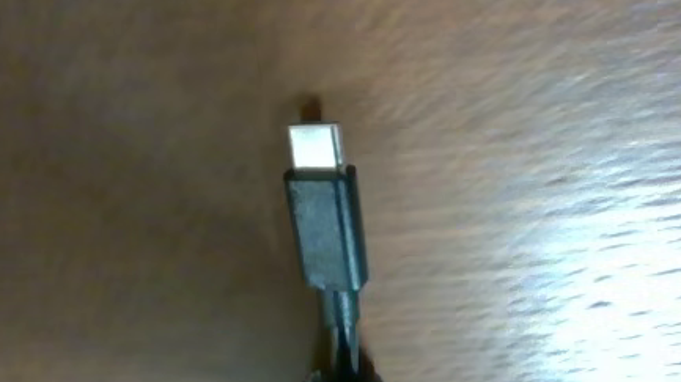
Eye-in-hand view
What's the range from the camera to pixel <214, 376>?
9.5 centimeters
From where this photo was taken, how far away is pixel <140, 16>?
7.1 centimeters
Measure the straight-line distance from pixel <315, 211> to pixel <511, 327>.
4.2 centimeters
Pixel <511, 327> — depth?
8.9 centimeters
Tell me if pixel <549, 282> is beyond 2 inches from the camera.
Yes
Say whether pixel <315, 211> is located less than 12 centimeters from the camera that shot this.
Yes
